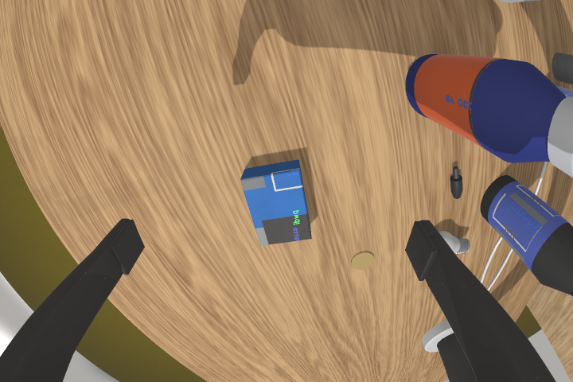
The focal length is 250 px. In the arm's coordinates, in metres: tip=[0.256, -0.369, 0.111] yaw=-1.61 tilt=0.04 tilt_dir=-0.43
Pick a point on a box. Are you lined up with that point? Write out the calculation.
Box: pixel (277, 202)
Spot straight below the gripper: (279, 145)
Offset right in the picture ≈ -0.001 m
Offset up in the picture ≈ -0.037 m
Picture right, in the arm's axes = (cos(yaw), sin(yaw)) = (cos(-1.61), sin(-1.61)) = (-0.039, -0.999)
Picture up, in the arm's axes = (-sin(yaw), cos(yaw)) = (0.999, -0.039)
Move = offset right · picture right + offset up · picture up = -0.001 · (-0.039, -0.999) + (-0.037) · (0.999, -0.039) = (-0.037, 0.002) m
Target = tip + move = (0.256, -0.369) + (-0.037, 0.002) = (0.219, -0.367) m
Distance to move = √((-0.037)² + 0.002²) = 0.037 m
Lined up (within 0.02 m)? 0.037 ≥ 0.02, so no
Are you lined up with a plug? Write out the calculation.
Plug: pixel (456, 183)
Spot straight below the gripper: (279, 145)
Offset right in the picture ≈ 0.153 m
Offset up in the picture ≈ -0.026 m
Picture right, in the arm's axes = (cos(yaw), sin(yaw)) = (cos(-1.61), sin(-1.61)) = (-0.039, -0.999)
Picture up, in the arm's axes = (-sin(yaw), cos(yaw)) = (0.999, -0.039)
Move = offset right · picture right + offset up · picture up = 0.153 · (-0.039, -0.999) + (-0.026) · (0.999, -0.039) = (-0.032, -0.152) m
Target = tip + move = (0.256, -0.369) + (-0.032, -0.152) = (0.224, -0.521) m
Distance to move = √((-0.032)² + (-0.152)²) = 0.155 m
Lined up (within 0.02 m)? 0.155 ≥ 0.02, so no
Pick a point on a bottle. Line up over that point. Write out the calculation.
Bottle: pixel (507, 110)
Spot straight below the gripper: (279, 145)
Offset right in the picture ≈ 0.097 m
Offset up in the picture ≈ 0.053 m
Picture right, in the arm's axes = (cos(yaw), sin(yaw)) = (cos(-1.61), sin(-1.61)) = (-0.039, -0.999)
Picture up, in the arm's axes = (-sin(yaw), cos(yaw)) = (0.999, -0.039)
Move = offset right · picture right + offset up · picture up = 0.097 · (-0.039, -0.999) + 0.053 · (0.999, -0.039) = (0.049, -0.099) m
Target = tip + move = (0.256, -0.369) + (0.049, -0.099) = (0.305, -0.468) m
Distance to move = √(0.049² + (-0.099)²) = 0.110 m
Lined up already (within 0.02 m)? 0.110 ≥ 0.02, so no
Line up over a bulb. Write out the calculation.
Bulb: pixel (456, 243)
Spot straight below the gripper: (279, 145)
Offset right in the picture ≈ 0.172 m
Offset up in the picture ≈ -0.086 m
Picture right, in the arm's axes = (cos(yaw), sin(yaw)) = (cos(-1.61), sin(-1.61)) = (-0.039, -0.999)
Picture up, in the arm's axes = (-sin(yaw), cos(yaw)) = (0.999, -0.039)
Move = offset right · picture right + offset up · picture up = 0.172 · (-0.039, -0.999) + (-0.086) · (0.999, -0.039) = (-0.093, -0.168) m
Target = tip + move = (0.256, -0.369) + (-0.093, -0.168) = (0.163, -0.537) m
Distance to move = √((-0.093)² + (-0.168)²) = 0.192 m
Lined up already (within 0.02 m)? 0.192 ≥ 0.02, so no
